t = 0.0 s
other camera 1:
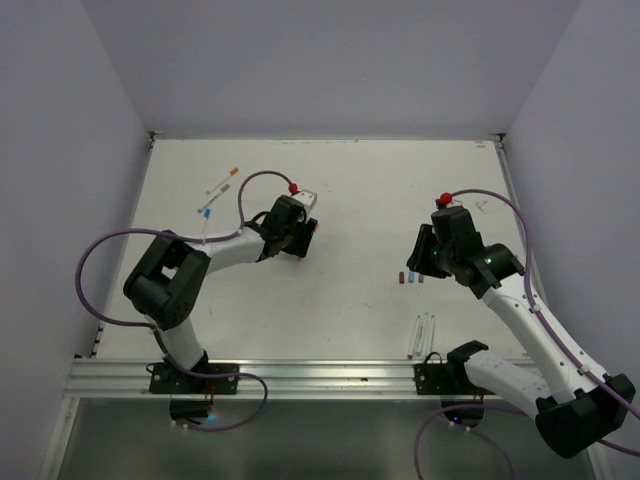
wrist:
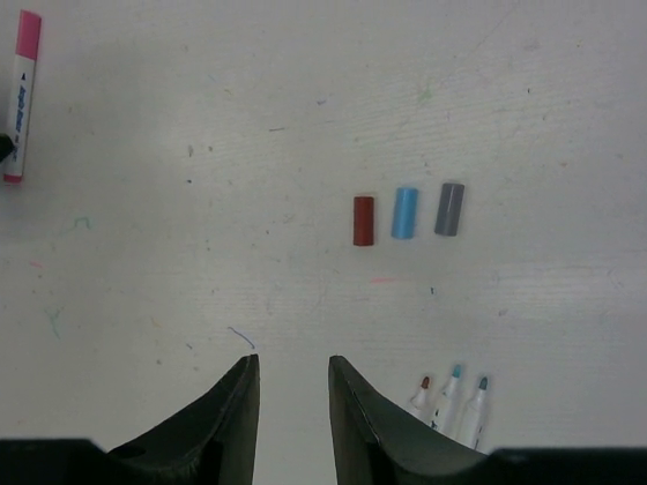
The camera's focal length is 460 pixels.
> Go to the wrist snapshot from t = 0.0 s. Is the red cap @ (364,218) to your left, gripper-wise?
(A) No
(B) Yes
(A) No
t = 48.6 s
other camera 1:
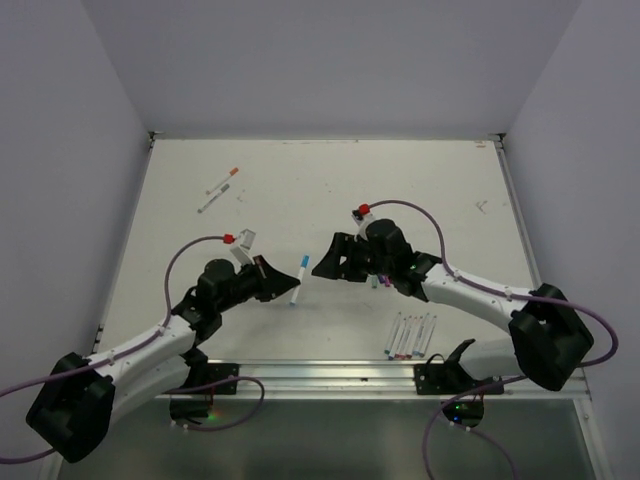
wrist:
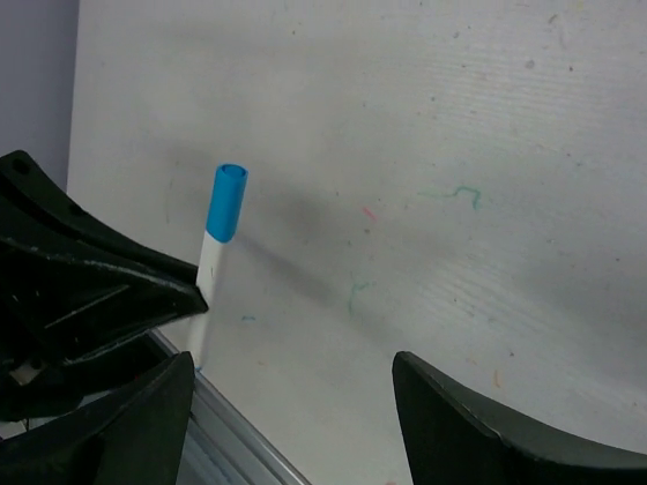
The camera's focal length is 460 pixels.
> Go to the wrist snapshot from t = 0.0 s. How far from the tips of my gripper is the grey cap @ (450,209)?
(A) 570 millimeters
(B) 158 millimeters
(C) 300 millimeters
(B) 158 millimeters
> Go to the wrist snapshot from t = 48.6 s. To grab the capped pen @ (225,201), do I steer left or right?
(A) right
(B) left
(B) left
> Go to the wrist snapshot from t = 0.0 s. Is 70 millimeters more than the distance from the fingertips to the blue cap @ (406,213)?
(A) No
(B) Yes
(A) No
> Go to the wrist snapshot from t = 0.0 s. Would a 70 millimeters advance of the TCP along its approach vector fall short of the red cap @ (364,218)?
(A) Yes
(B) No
(A) Yes
